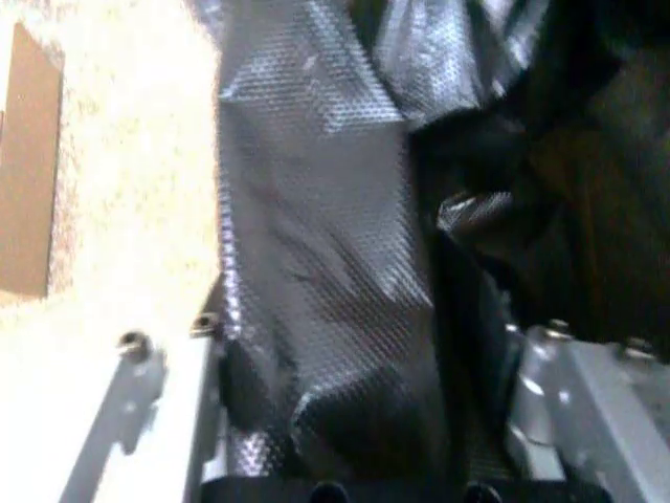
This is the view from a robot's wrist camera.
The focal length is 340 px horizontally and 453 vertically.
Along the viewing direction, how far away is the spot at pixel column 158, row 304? 31.8 centimeters.
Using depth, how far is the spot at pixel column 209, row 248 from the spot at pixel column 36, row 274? 15.8 centimeters.
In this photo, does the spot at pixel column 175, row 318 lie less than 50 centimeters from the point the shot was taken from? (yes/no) Yes.
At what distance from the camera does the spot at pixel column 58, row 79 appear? 35.8 centimeters.
